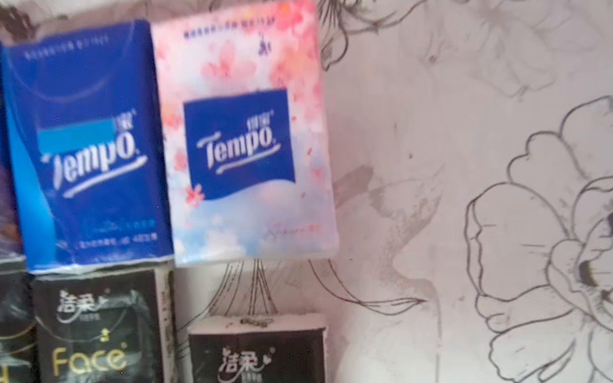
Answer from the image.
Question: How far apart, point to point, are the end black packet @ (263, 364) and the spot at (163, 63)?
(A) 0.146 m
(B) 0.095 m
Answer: B

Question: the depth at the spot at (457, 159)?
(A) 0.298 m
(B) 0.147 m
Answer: B

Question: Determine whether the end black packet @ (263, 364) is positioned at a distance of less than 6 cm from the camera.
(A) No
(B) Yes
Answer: A

